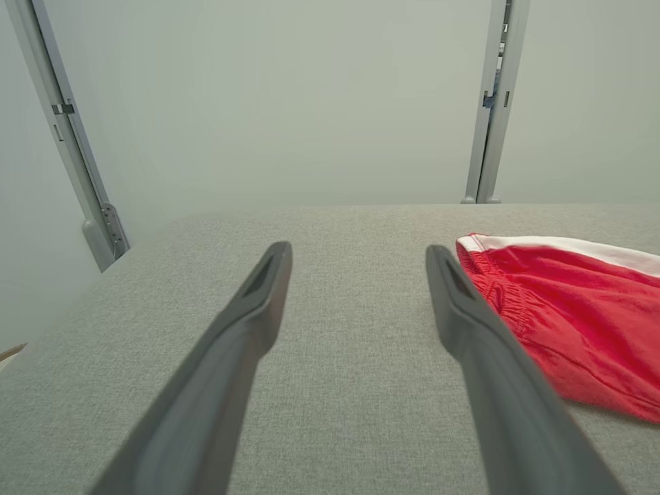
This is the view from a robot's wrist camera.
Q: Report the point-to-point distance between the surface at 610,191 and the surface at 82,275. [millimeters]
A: 1344 millimetres
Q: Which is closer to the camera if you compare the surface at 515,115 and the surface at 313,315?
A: The surface at 313,315
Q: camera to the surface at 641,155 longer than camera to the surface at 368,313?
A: Yes
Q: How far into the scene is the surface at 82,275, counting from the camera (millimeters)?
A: 809 millimetres
